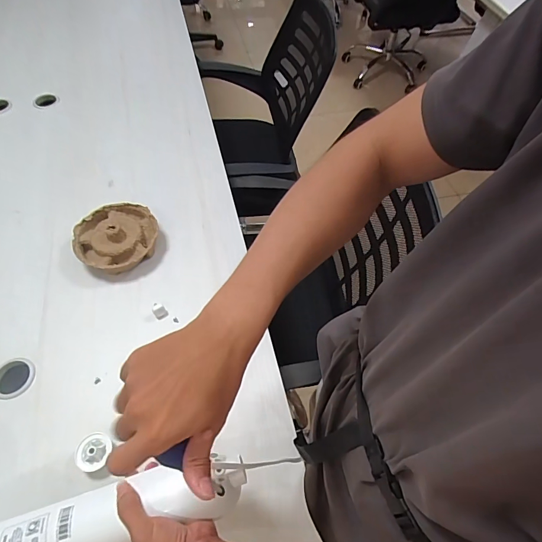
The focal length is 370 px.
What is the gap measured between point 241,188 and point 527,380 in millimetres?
839

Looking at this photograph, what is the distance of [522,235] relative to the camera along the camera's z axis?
23.4cm

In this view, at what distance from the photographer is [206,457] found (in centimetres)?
30.1

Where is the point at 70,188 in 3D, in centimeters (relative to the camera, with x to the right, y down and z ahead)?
(-45.5, -18.8, 83.8)

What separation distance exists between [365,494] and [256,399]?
0.25m

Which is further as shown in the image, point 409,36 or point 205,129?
point 409,36

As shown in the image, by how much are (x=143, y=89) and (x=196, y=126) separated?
0.701ft

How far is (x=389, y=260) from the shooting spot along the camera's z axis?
0.75m

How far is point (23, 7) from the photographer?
3.875ft

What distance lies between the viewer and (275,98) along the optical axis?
123.0 centimetres

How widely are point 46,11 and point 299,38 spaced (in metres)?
0.82

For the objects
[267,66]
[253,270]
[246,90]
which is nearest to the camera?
[253,270]

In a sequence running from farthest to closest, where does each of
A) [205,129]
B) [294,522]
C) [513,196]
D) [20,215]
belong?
[205,129]
[20,215]
[294,522]
[513,196]

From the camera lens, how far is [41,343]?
63.9cm

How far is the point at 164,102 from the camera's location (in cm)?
101.9

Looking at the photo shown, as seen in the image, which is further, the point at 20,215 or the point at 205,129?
the point at 205,129

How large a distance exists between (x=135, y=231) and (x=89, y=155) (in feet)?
1.07

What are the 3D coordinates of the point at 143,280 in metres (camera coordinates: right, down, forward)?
(-0.247, 0.019, 0.715)

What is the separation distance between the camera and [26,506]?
52.1cm

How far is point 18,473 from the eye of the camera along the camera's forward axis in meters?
0.54

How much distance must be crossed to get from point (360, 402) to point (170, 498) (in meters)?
0.25

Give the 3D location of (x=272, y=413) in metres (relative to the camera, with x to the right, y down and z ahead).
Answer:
(0.002, 0.229, 0.590)

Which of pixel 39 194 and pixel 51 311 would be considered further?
pixel 39 194
